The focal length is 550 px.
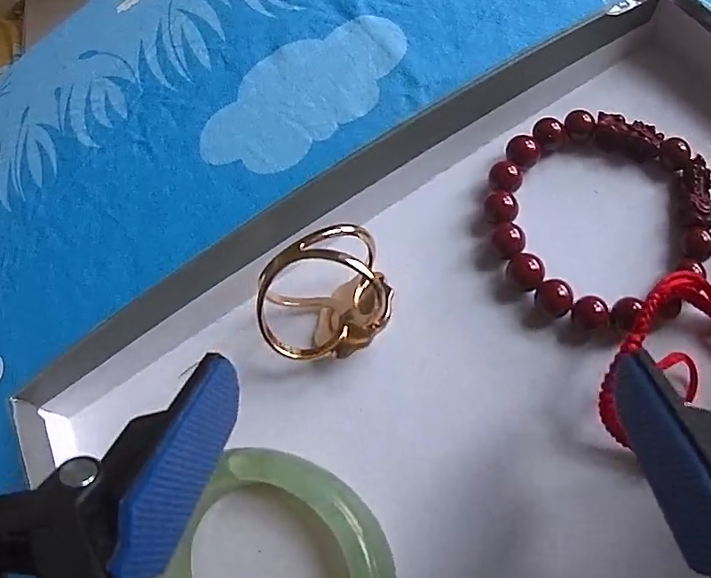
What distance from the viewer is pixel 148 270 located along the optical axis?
21.2cm

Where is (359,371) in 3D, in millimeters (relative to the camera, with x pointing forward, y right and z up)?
(170, 1, -26)

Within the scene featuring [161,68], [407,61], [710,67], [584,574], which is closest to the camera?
[584,574]

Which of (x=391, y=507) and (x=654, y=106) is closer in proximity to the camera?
(x=391, y=507)

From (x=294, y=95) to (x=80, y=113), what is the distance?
5.42 inches

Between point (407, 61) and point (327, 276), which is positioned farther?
point (407, 61)

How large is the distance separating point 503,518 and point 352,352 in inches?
2.69

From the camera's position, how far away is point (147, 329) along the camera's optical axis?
7.06 inches

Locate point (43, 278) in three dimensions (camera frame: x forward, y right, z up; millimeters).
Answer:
(230, -149, 0)

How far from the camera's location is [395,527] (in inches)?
5.90

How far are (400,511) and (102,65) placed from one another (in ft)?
0.939

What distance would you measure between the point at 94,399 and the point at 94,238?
0.250 ft

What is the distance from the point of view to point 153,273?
21.1cm

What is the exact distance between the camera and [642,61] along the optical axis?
180 millimetres

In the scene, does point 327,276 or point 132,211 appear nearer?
point 327,276

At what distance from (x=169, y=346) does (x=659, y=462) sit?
0.524 ft

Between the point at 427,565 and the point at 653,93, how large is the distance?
0.182 meters

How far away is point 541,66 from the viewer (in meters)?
0.169

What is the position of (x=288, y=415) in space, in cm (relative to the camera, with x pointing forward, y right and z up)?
(17.1, -2.2, -4.1)

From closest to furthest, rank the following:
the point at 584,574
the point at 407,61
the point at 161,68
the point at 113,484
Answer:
the point at 113,484 < the point at 584,574 < the point at 407,61 < the point at 161,68

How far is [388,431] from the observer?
0.528ft

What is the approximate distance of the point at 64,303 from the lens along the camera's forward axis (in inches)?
8.65

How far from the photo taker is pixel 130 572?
6.8 cm
